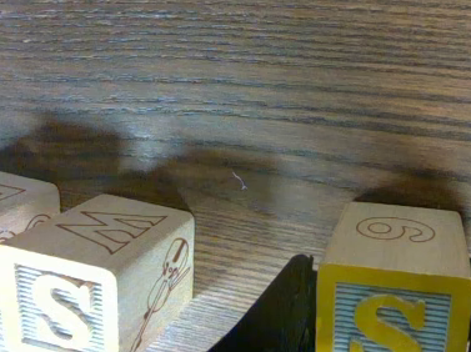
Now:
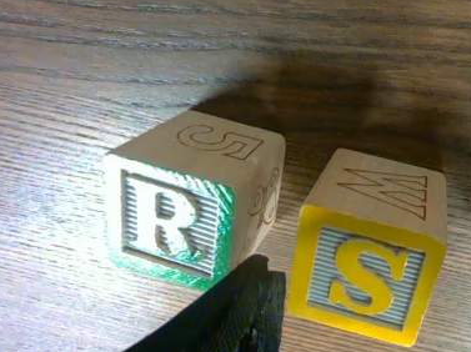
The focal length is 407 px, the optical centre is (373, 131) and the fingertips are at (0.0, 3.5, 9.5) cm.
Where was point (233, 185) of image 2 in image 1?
out of view
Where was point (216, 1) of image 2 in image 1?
out of view
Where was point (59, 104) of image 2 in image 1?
out of view
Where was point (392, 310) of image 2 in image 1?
[92, 342]
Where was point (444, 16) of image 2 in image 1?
[160, 73]
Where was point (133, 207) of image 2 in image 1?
out of view
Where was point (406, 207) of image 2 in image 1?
[106, 243]
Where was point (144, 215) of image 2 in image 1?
out of view
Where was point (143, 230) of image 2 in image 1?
out of view
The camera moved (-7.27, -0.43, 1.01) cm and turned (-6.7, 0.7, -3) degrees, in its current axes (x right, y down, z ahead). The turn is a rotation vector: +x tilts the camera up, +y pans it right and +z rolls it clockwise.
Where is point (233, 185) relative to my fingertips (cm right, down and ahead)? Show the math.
In image 1: out of view, so can't triangulate
Estimated depth ≈ 8.4 cm
Right of the camera = (x − centre x) × depth / focal length = (233 − 373) × 8.4 / 407 = -2.9 cm
Down from the camera = (y − centre y) × depth / focal length = (185 − 131) × 8.4 / 407 = 1.1 cm
From the fingertips = (right, down, depth) − fingertips = (-2.9, 1.1, 8.4) − (0.0, 3.5, 9.5) = (-2.9, -2.4, -1.1) cm
Would the fingertips close on that exact spot? no
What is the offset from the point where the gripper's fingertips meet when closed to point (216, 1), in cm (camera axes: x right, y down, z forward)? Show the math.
In image 1: out of view, so can't triangulate
Estimated depth ≈ 10.0 cm
Right of the camera = (x − centre x) × depth / focal length = (216 − 373) × 10.0 / 407 = -3.9 cm
Down from the camera = (y − centre y) × depth / focal length = (1 − 131) × 10.0 / 407 = -3.2 cm
From the fingertips = (right, down, depth) − fingertips = (-3.9, -3.2, 10.0) − (0.0, 3.5, 9.5) = (-3.9, -6.7, 0.5) cm
Would the fingertips close on that exact spot? no
